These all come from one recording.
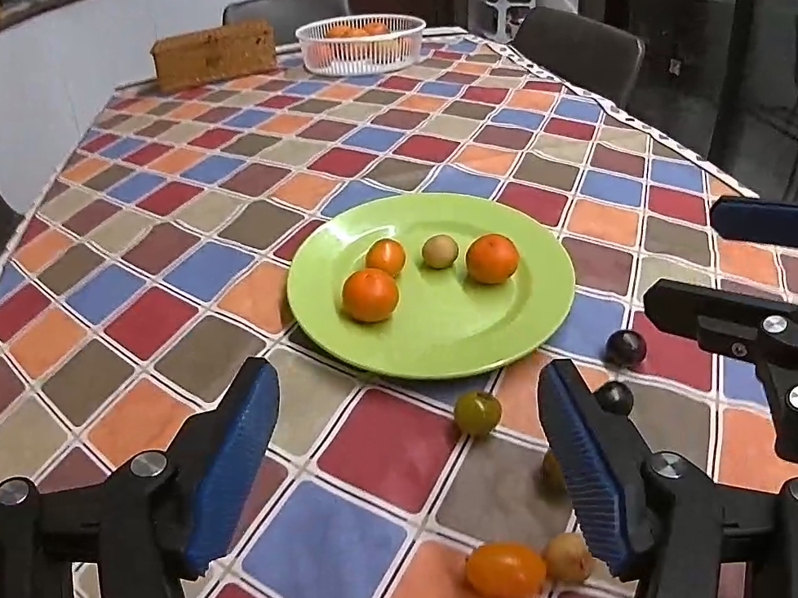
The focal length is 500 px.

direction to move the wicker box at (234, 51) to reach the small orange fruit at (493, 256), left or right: right
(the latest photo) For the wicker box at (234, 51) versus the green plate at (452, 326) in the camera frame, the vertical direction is up.
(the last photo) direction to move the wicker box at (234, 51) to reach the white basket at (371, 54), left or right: right
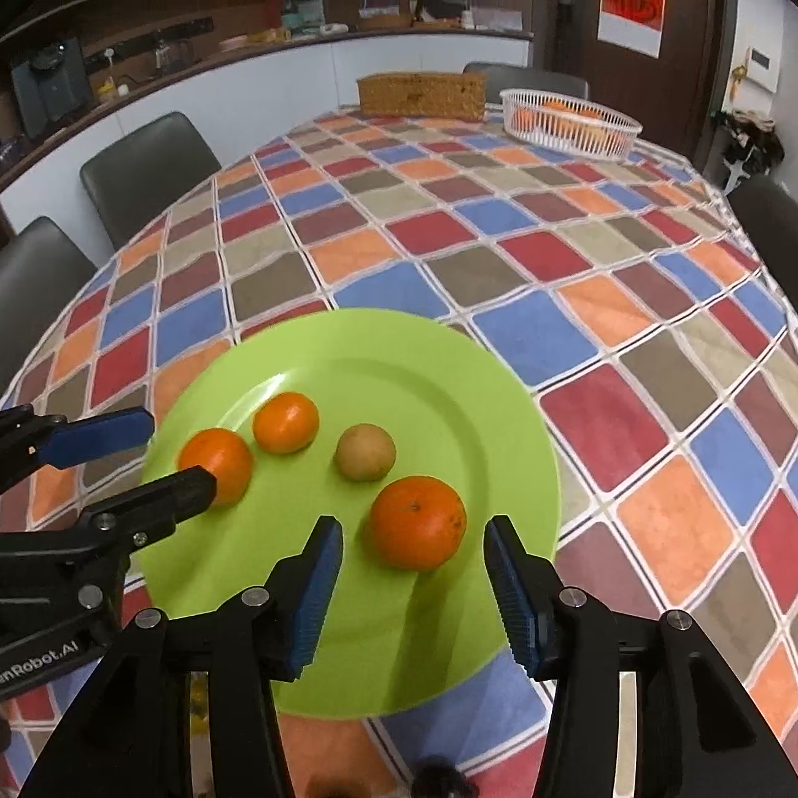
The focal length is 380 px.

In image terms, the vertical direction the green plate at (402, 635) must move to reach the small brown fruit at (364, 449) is up.
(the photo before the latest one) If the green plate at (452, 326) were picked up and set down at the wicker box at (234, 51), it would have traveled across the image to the left.
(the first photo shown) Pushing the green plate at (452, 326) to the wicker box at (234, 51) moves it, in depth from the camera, farther
